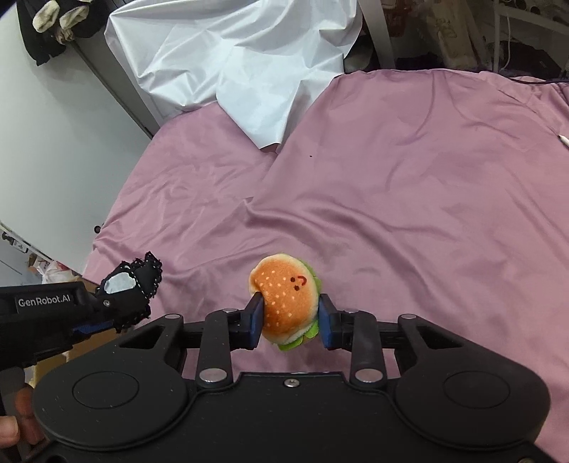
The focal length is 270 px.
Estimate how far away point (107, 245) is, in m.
0.369
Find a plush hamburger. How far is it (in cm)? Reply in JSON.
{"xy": [289, 286], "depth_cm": 13.1}
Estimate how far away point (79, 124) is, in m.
0.947
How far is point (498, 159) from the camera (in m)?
0.202
